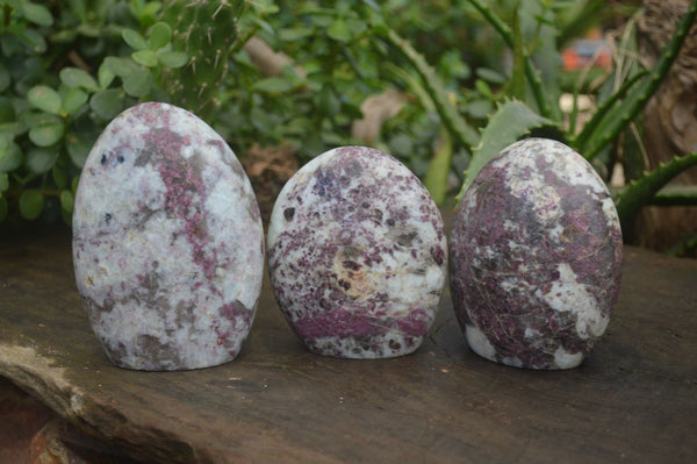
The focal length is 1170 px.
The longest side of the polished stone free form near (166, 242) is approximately 12.1 centimetres.
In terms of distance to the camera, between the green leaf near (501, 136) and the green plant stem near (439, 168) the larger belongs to the green plant stem.
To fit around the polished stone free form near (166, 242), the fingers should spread 8.6 centimetres.
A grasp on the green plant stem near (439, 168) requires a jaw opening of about 1.6 centimetres.
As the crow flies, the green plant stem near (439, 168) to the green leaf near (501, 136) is 21.2 centimetres.
